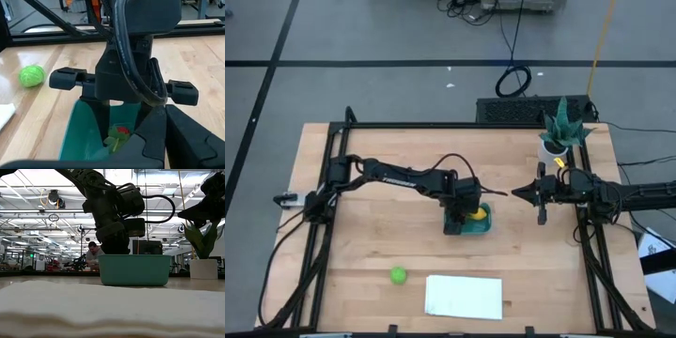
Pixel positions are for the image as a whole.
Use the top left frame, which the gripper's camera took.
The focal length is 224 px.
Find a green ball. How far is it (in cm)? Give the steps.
Pixel: (32, 76)
Endpoints: (32, 65), (32, 86)
Size in pixels = 86 − 65 = 21 px
Actual size ≈ 4.5 cm
Depth = focal length × actual size ÷ size in pixels = 224 × 4.5 ÷ 21 = 48.0 cm
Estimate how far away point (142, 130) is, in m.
0.076
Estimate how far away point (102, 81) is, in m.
0.218
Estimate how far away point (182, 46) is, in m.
0.658
